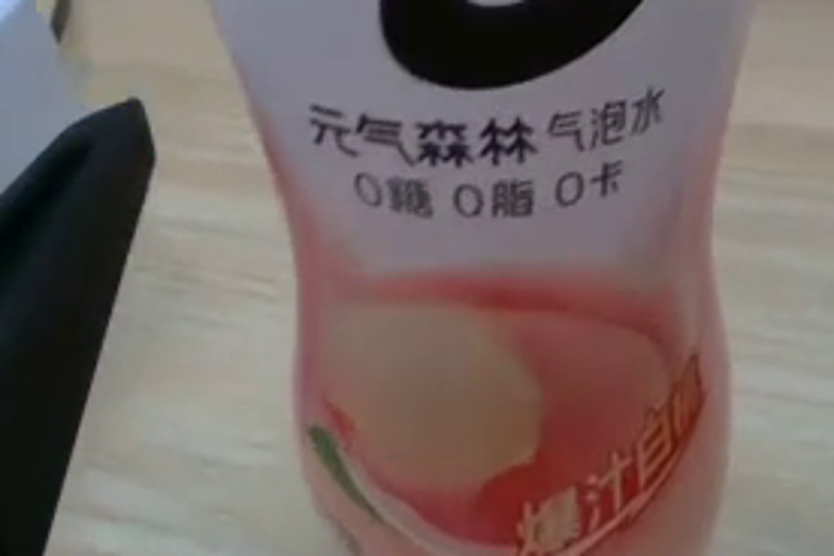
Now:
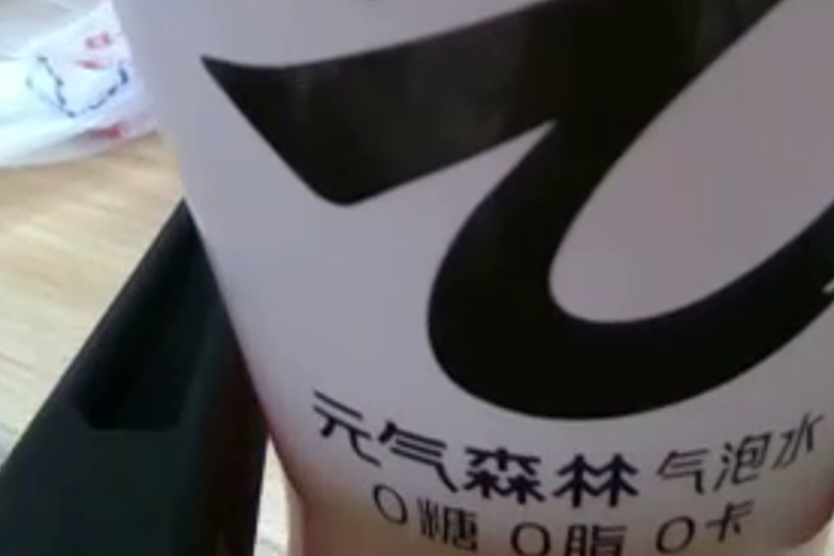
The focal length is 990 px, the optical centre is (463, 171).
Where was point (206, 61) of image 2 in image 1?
on the gripper
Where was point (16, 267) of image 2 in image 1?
out of view
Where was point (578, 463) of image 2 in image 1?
moved
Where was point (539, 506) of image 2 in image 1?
moved
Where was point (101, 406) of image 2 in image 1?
on the gripper
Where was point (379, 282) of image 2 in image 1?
moved
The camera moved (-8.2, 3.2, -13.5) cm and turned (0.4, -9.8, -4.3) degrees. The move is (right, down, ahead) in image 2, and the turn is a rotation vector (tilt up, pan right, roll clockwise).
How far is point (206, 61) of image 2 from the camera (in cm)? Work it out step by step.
Same point in image 1: it moves with the camera, so can't triangulate
Estimated depth ~ 6.2 cm
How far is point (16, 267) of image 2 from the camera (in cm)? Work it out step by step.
Same point in image 1: out of view, so can't triangulate
Estimated depth ~ 36.7 cm
